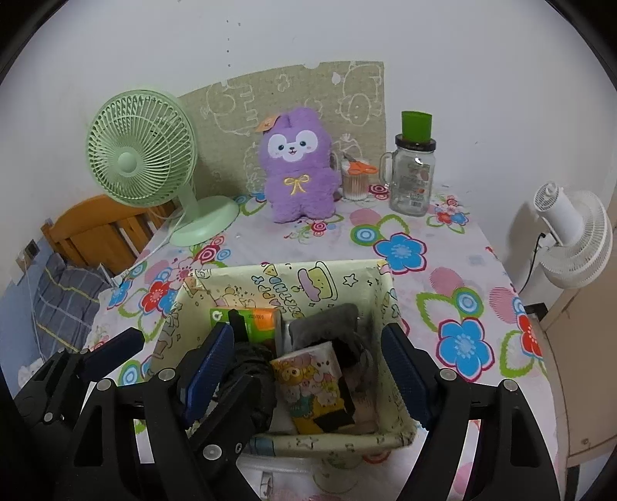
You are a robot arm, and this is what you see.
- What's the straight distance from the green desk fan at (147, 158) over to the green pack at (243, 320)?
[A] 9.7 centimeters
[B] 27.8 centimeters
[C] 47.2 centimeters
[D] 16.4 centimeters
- B
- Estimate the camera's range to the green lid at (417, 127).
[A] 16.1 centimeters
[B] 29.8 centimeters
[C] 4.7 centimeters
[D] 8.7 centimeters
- B
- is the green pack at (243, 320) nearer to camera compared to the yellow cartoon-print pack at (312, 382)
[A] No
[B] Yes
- A
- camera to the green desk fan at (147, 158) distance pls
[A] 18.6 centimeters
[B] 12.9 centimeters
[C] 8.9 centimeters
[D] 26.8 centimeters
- D
